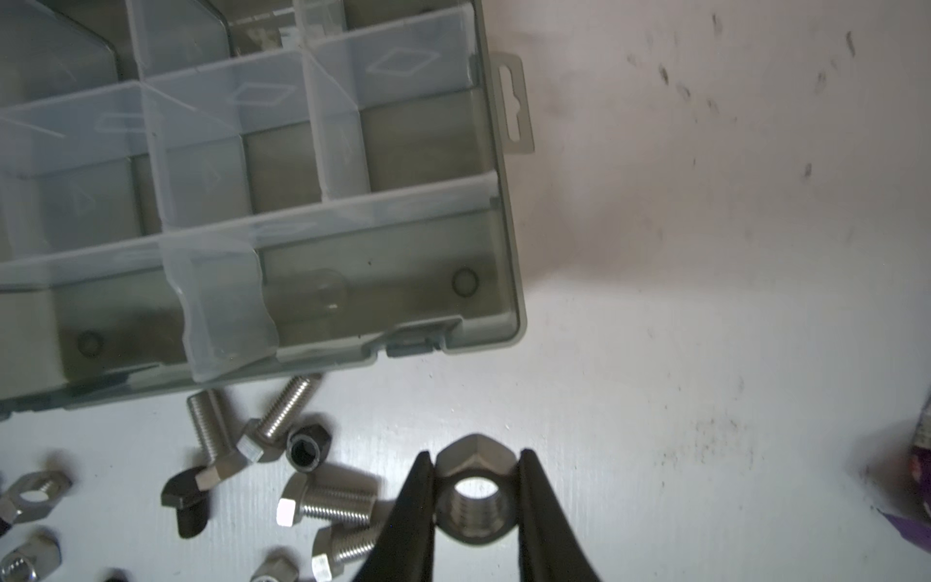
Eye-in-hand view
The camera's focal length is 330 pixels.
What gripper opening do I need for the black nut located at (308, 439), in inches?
~0.9 inches.
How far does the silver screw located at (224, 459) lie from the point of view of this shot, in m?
~0.183 meters.
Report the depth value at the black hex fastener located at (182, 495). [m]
~0.183 meters.
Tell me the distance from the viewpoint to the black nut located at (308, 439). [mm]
~187 millimeters.
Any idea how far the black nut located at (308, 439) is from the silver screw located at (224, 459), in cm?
~4.7 centimeters.
